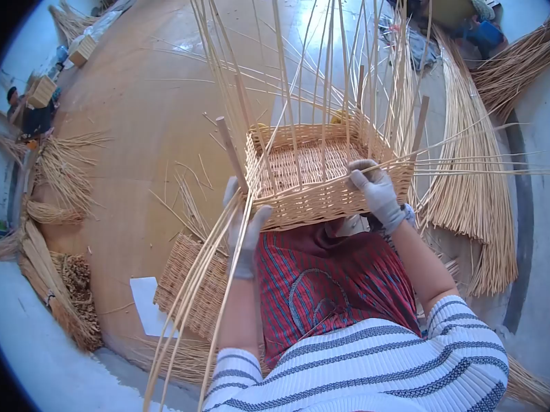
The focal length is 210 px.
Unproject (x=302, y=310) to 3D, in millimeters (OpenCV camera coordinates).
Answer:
(64, 260, 480)

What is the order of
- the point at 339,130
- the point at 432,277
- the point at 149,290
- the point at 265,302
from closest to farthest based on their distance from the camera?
the point at 432,277 → the point at 265,302 → the point at 339,130 → the point at 149,290

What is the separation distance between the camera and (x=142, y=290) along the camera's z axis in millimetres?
870

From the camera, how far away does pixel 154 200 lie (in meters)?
0.97

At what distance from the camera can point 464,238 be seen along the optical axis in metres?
0.78

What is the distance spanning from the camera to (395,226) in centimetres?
35.7

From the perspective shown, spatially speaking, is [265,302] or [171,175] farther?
[171,175]

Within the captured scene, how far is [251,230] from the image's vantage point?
1.374 ft

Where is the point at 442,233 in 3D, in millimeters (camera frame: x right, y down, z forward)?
(823, 140, 802)

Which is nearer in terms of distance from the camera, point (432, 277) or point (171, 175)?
point (432, 277)

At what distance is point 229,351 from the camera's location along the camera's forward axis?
1.096 ft

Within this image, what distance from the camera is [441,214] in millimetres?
783

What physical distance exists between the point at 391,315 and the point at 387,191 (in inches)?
13.10

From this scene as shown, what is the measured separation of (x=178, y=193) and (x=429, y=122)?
1.37m

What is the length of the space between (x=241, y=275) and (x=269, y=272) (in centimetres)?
10.7

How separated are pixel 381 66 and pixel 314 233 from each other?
985mm

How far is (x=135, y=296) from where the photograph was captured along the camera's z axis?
886mm

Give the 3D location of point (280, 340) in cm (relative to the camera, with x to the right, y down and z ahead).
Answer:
(0.7, 35.0, 46.9)

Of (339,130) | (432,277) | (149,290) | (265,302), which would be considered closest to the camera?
(432,277)

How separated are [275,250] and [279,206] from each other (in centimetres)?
10.5

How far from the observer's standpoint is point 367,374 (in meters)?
0.17

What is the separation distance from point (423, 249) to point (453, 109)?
1.07 metres
